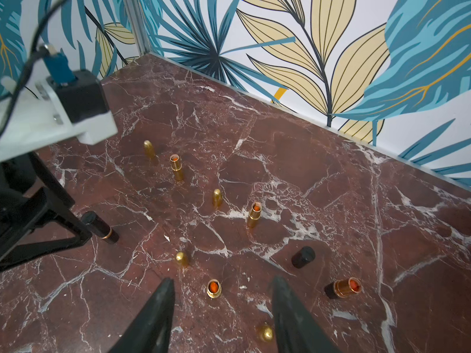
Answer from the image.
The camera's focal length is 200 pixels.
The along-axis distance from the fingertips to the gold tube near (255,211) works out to 19.0 cm.
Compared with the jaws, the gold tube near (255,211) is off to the right.
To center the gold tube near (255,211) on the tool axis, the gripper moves 5.0 cm to the right and 9.8 cm down.
